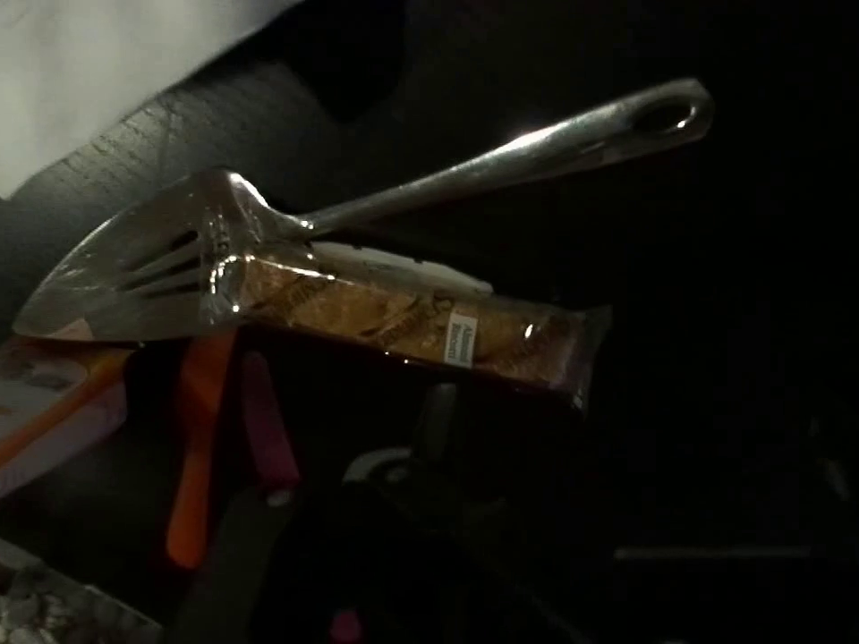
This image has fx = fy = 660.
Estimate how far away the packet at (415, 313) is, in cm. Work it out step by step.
Physical size ~ 14.1 cm
Endpoints: (229, 271), (594, 355)
Size in the image = sqrt((594 - 229)**2 + (355 - 271)**2) = 375 px
Depth = focal length * physical size / size in the image = 660 * 14.1 / 375 = 24.8 cm
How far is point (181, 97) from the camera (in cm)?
24.1
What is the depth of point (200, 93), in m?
0.24
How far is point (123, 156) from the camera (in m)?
0.26
